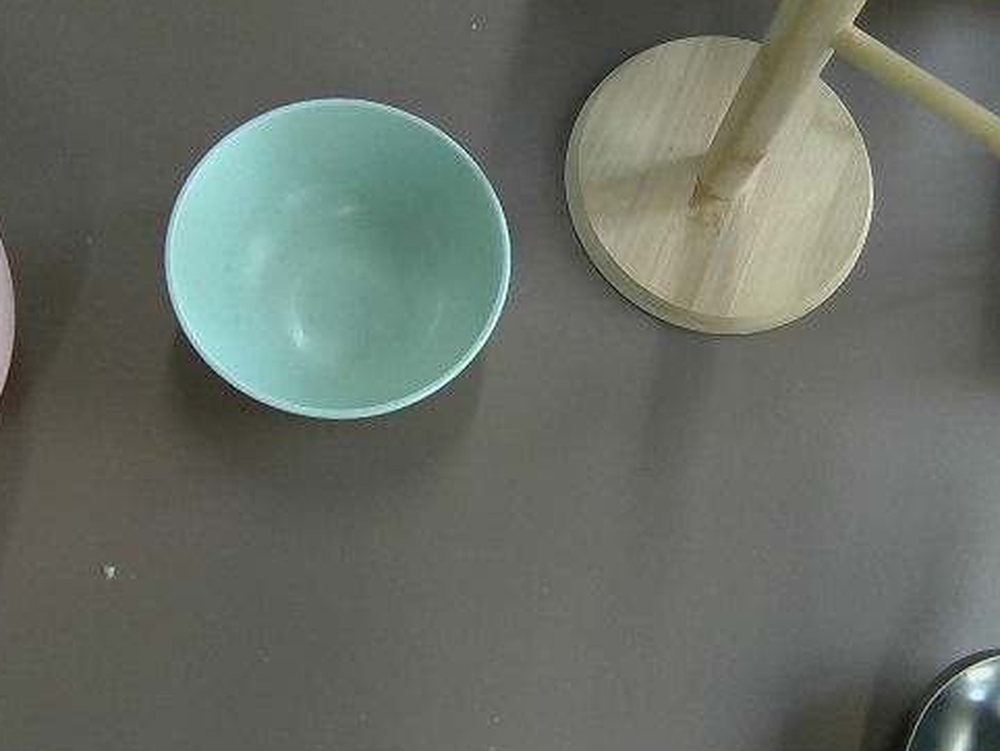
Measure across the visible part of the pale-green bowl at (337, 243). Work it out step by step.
True span ≈ 13.3 cm
Opposite edges: (167, 258), (509, 258)
Span in pixels = 509 − 167 = 342 px
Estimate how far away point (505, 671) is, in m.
0.414
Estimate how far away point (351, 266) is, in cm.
43.1
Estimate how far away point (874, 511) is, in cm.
44.7
